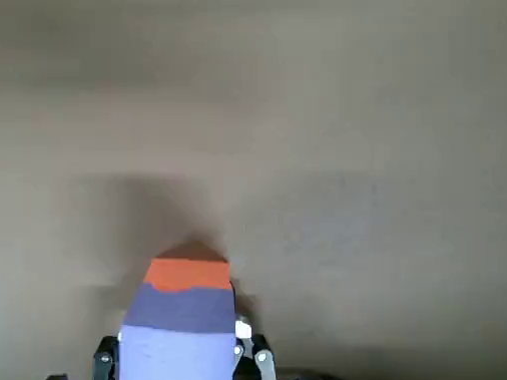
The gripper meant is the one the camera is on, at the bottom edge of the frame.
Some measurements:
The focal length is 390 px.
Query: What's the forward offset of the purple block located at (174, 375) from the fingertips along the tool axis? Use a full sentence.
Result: Moving straight along its axis, the tool tip reaches the level of the purple block located at (174, 375) after 3.9 centimetres.
